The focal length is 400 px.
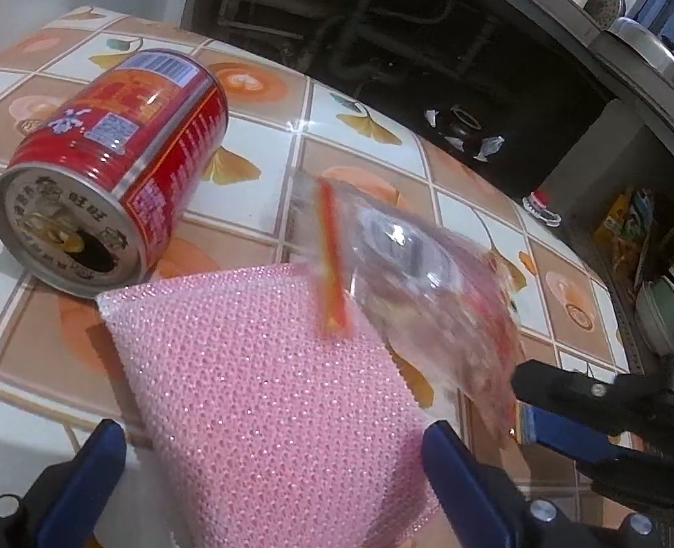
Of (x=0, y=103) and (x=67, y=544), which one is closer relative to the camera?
(x=67, y=544)

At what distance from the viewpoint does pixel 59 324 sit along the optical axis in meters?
0.11

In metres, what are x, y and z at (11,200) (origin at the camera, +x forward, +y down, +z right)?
(0.088, -0.026, -0.095)

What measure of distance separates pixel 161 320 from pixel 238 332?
0.02m

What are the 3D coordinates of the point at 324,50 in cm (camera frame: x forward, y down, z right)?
(109.4, -69.5, -1.1)

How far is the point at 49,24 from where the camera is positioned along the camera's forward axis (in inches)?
9.47

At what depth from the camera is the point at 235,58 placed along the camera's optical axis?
28.4cm

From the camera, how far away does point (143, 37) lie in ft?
0.87

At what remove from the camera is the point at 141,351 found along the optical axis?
0.10 m

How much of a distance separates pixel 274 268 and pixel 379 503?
0.276 feet

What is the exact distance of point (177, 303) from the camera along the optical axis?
0.367ft

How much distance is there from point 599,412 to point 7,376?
20.9cm

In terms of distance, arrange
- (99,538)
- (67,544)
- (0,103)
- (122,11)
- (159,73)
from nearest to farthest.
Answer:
(67,544) → (99,538) → (159,73) → (0,103) → (122,11)

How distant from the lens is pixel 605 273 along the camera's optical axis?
0.72 m

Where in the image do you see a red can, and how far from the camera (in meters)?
[115,160], 0.092 meters

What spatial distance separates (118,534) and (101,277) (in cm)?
8.2

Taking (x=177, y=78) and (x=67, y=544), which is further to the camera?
(x=177, y=78)

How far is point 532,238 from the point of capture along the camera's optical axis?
30.5 cm
